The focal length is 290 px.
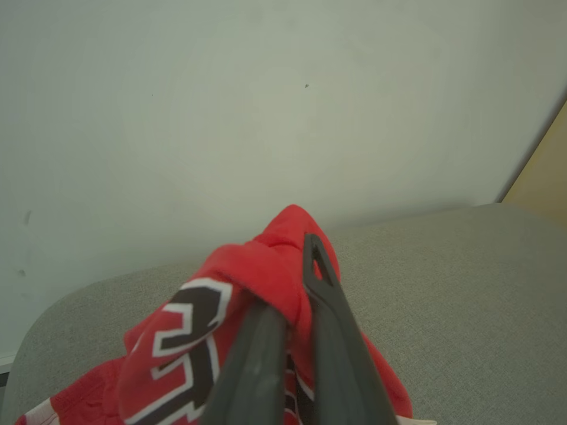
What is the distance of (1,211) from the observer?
355mm

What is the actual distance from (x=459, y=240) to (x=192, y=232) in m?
0.424

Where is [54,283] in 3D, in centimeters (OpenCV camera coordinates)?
(-33.9, 10.5, 43.4)

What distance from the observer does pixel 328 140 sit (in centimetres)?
45.7

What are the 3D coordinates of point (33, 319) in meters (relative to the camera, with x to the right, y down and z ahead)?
(-0.395, 0.169, 0.456)

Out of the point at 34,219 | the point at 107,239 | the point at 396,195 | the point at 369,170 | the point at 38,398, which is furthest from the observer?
the point at 396,195

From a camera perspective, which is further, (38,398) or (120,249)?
(120,249)

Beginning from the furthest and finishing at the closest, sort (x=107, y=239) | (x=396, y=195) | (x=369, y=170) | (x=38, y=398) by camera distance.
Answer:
1. (x=396, y=195)
2. (x=369, y=170)
3. (x=107, y=239)
4. (x=38, y=398)

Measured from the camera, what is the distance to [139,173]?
1.279ft

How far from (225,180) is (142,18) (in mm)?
205

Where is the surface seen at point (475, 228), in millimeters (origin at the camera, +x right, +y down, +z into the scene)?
(335, 26, 463)

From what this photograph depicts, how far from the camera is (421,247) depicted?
1.271 feet

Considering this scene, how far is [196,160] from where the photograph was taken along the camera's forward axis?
0.406 m

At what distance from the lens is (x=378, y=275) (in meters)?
0.327

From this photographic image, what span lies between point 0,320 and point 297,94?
555 mm

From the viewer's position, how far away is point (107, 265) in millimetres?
450

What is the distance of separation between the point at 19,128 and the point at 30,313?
0.982 ft

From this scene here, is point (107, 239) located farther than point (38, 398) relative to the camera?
Yes

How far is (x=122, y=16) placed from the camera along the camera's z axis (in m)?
0.297

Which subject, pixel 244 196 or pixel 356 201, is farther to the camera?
pixel 356 201

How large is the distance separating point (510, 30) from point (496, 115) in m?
0.170

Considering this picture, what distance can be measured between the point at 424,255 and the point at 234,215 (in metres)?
0.300

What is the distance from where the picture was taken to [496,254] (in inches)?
15.69
